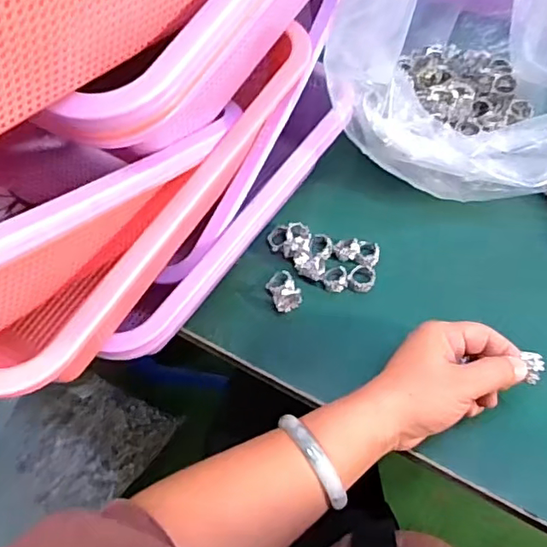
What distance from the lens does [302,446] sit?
0.337 meters

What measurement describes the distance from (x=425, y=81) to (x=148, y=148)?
1.050 ft

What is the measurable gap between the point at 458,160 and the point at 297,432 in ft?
0.839

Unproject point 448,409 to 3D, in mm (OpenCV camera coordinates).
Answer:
(110, 86, 344)

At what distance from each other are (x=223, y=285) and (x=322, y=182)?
0.480 ft

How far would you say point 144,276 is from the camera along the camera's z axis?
0.368 metres

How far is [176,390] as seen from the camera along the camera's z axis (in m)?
1.005

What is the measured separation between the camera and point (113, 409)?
100.9 cm

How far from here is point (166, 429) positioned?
1.070m

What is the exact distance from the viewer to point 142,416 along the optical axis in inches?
40.88

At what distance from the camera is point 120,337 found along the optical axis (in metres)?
0.358

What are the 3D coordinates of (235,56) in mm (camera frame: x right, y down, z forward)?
(-22, -130, 340)

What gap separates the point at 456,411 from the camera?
1.139 feet

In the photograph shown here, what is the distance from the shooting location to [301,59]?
364mm

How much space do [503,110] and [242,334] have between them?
31.4cm

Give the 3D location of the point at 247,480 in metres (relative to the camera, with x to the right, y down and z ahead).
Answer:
(-0.015, 0.121, 0.319)

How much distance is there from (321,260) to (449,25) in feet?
1.097

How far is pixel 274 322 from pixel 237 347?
3.6cm
